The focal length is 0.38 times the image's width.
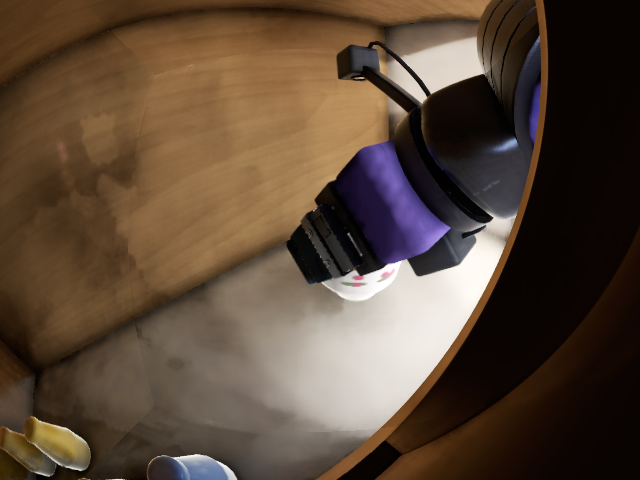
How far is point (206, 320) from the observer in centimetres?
24.6

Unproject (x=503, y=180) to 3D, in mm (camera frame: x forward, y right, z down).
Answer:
(71, 69, -22)

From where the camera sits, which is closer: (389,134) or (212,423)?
(212,423)

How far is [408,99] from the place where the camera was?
114mm

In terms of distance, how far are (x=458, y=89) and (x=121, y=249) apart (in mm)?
322

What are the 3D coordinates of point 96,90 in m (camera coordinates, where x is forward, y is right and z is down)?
(0.129, -0.212, -0.141)

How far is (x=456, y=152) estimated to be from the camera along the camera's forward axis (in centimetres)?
7.4

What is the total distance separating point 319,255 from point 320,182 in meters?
0.232

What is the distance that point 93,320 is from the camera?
203mm

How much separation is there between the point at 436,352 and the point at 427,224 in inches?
6.27

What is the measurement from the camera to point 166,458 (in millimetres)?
76

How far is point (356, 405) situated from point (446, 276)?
7.36 inches

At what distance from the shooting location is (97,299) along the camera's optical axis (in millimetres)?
202

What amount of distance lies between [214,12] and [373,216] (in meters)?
0.274

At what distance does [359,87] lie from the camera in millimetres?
325

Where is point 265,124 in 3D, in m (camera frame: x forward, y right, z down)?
(0.266, -0.065, -0.139)

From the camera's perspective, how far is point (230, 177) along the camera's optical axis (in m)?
0.268

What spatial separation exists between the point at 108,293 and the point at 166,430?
0.572 ft

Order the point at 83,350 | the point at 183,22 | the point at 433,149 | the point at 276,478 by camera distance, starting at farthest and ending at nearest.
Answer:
1. the point at 83,350
2. the point at 183,22
3. the point at 276,478
4. the point at 433,149

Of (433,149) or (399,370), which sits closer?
(433,149)

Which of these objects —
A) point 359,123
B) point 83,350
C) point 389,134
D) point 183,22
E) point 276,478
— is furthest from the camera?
point 389,134

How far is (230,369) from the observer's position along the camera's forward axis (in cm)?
19.6

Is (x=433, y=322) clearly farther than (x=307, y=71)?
No
